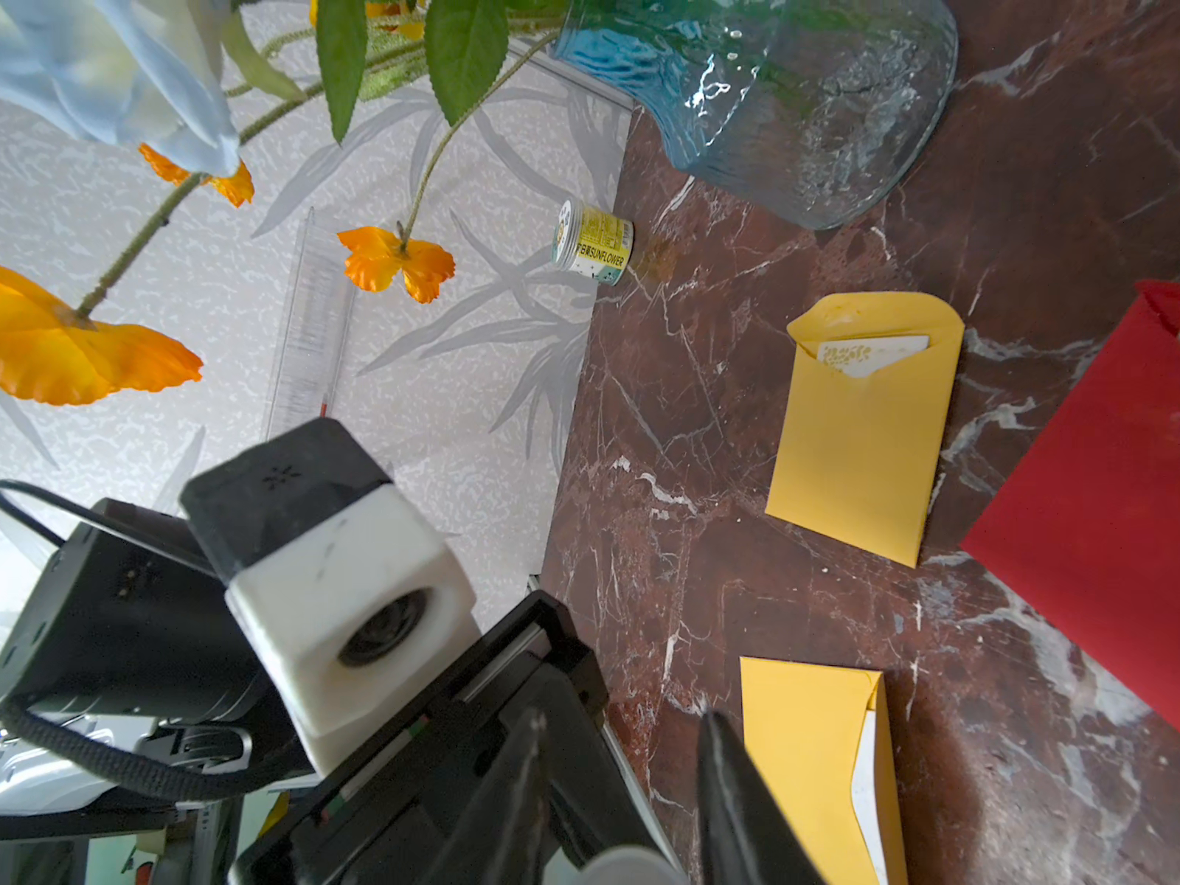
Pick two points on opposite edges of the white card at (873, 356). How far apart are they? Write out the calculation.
Actual size: about 5.6 cm
Endpoints: (820, 361), (913, 354)
Apparent size = sqrt((913 - 820)^2 + (361 - 354)^2) = 93 px
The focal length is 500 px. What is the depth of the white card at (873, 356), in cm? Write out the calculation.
Distance = focal length * actual size / apparent size = 500 * 5.6 / 93 = 30.1 cm
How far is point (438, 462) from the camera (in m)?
0.762
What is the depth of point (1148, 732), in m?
0.163
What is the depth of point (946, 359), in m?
0.240
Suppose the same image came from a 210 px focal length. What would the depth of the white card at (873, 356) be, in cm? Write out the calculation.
Distance = focal length * actual size / apparent size = 210 * 5.6 / 93 = 12.6 cm
